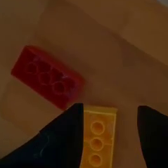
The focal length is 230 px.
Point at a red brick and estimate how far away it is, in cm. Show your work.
Location: (45, 76)
Endpoints: (19, 56), (77, 97)
Apparent size = √((77 - 19)² + (97 - 56)²) = 71 px
True size ≈ 6.8 cm
Distance = focal length · true size / apparent size = 230 · 6.8 / 71 = 22.0 cm
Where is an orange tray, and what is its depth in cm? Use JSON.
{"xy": [166, 78], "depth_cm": 21.6}
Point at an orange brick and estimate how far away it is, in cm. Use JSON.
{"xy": [97, 140], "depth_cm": 21.3}
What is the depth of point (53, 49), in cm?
23.4
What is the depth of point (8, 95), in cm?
25.2
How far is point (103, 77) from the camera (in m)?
0.228
